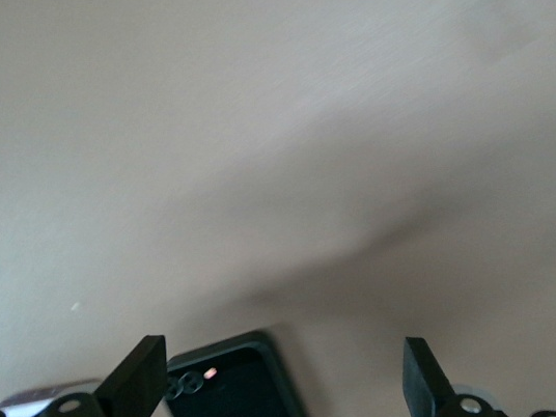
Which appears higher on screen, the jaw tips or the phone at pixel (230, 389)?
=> The jaw tips are higher in the image.
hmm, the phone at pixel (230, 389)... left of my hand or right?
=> That's left.
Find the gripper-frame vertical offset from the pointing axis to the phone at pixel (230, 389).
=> You'd move 0.052m down.
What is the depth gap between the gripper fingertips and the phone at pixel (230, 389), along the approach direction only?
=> Roughly 0.055m ahead of the tips.
